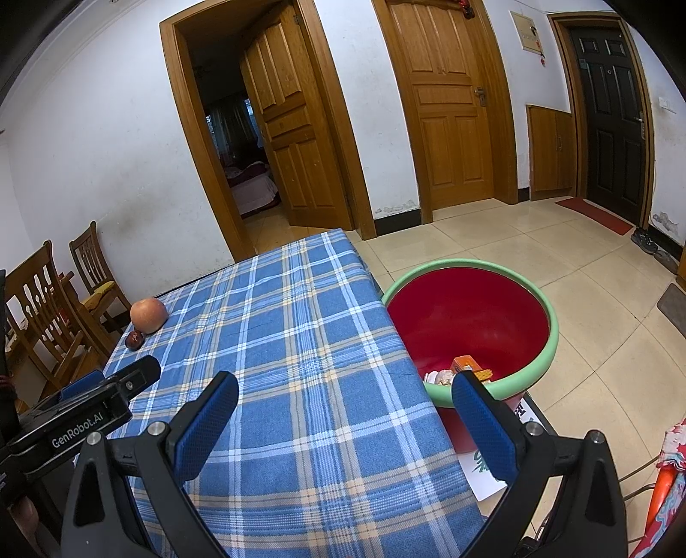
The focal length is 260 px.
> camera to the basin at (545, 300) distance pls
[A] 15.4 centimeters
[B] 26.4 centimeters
[B]
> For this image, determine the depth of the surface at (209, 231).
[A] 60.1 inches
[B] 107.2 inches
[A]
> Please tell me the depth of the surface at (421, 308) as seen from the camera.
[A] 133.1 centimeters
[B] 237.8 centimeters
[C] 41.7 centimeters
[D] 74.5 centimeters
[C]
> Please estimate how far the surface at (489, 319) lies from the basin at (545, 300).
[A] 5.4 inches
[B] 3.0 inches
[A]
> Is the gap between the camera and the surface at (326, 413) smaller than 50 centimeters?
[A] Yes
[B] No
[A]
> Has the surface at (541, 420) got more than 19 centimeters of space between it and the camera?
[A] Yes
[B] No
[A]
